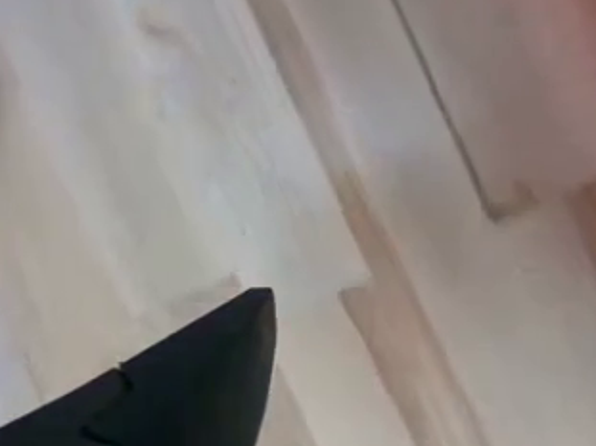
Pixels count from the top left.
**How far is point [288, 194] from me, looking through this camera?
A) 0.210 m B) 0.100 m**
A)

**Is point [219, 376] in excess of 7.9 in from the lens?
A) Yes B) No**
B)

